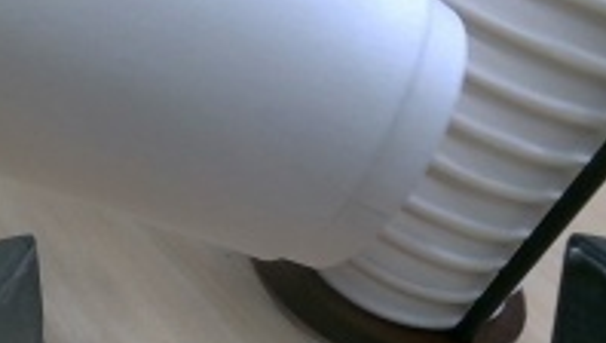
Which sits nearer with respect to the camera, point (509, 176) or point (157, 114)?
point (157, 114)

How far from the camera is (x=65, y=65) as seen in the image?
9.7 centimetres

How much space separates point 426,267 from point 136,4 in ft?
0.435

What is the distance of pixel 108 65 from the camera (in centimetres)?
9.8

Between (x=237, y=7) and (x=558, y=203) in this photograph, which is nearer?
(x=237, y=7)

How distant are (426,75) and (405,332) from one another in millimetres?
117

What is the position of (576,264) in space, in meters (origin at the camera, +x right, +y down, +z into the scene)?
(0.038, 0.013, 0.096)

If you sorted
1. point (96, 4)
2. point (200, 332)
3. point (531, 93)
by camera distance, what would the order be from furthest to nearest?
1. point (200, 332)
2. point (531, 93)
3. point (96, 4)

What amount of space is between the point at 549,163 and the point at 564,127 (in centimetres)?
1.1

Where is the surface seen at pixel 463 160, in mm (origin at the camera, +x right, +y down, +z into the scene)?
(43, -2, 185)

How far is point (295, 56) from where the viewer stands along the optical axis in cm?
10.6

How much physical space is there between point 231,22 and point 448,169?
0.329 feet

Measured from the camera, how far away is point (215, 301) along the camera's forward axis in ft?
0.685

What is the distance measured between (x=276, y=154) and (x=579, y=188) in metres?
0.110

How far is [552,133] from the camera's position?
180 mm

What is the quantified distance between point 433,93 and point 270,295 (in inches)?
4.85

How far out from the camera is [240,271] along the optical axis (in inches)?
8.89

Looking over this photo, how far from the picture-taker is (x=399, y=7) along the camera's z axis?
0.115 m

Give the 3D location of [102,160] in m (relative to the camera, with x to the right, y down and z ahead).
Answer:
(-0.033, -0.002, 0.108)

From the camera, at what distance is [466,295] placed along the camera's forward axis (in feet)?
0.683

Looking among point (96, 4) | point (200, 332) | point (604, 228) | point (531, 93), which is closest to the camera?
point (96, 4)

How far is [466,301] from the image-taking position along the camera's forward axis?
0.210m
